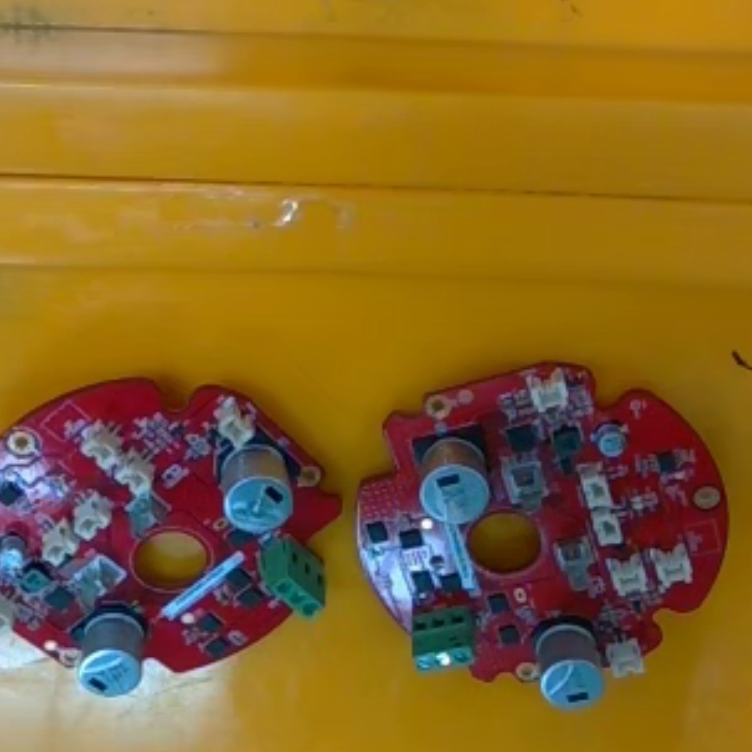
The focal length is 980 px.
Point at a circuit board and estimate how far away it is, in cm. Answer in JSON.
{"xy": [634, 510], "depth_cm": 23.8}
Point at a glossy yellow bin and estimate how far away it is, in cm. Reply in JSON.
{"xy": [16, 18], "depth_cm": 20.7}
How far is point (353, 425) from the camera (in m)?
0.244
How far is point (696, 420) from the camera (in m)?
0.246
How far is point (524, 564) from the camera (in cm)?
25.6
